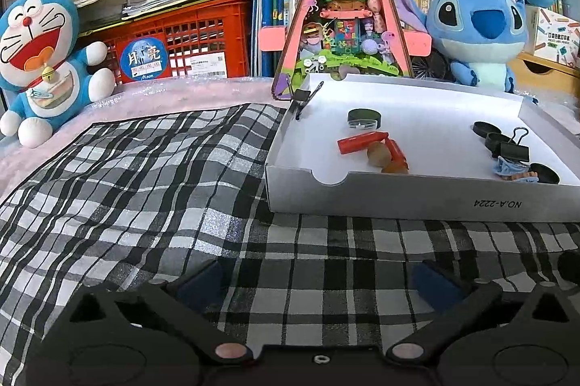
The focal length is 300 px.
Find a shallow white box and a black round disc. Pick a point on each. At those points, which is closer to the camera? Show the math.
Shallow white box: pixel (404, 209), depth ≈ 17.6 cm
Black round disc: pixel (364, 119), depth ≈ 28.3 cm
Comparison: 17.6 < 28.3
Closer to the camera: shallow white box
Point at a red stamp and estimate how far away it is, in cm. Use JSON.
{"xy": [362, 142], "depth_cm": 24.6}
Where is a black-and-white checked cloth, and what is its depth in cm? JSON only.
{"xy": [162, 187], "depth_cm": 20.8}
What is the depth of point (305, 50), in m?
0.349
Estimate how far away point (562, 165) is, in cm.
24.8
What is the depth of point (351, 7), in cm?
31.5
